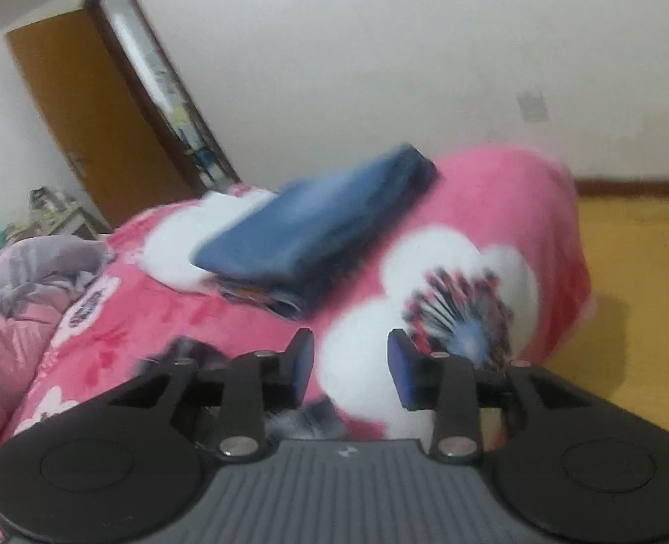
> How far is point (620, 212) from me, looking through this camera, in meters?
0.830
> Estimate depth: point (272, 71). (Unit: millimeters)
1353
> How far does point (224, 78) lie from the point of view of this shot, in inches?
60.8
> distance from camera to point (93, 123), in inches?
76.5
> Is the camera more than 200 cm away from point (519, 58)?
no
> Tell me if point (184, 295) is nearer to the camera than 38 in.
yes
